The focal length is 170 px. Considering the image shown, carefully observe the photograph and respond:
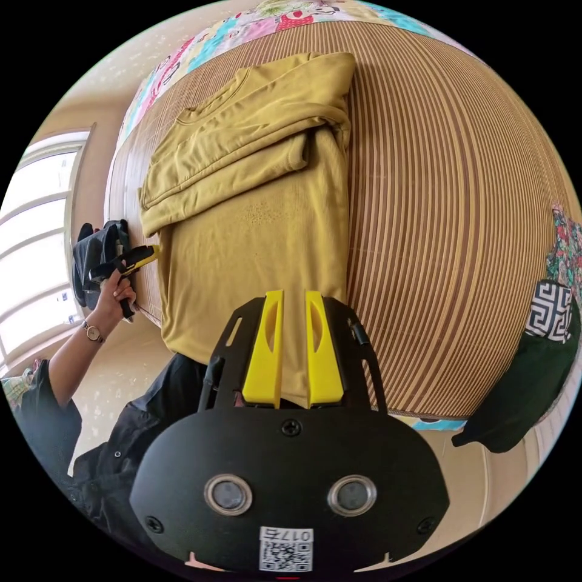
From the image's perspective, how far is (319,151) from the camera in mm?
171

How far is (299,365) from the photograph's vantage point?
26.3cm

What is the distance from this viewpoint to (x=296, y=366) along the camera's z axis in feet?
0.87

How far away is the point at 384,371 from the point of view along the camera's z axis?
0.759 feet

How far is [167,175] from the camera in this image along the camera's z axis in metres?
0.29

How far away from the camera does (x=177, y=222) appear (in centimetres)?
34.1

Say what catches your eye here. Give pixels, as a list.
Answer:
- yellow long sleeve (255,243)
- mat (449,231)

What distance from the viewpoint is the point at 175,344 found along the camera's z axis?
45.7 centimetres
